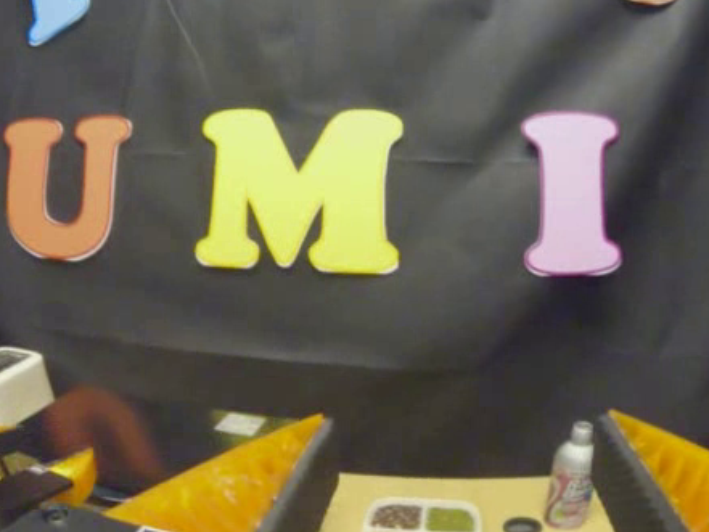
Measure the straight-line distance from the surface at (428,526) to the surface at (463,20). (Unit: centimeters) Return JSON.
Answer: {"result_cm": 85.7}
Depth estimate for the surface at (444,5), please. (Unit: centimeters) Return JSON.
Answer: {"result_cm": 72.5}
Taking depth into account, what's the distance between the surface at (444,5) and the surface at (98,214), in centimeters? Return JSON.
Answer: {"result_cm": 70.5}
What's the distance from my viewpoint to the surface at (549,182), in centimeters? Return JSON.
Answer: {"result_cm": 69.7}
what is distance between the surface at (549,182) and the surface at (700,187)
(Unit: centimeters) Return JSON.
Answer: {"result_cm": 25.9}
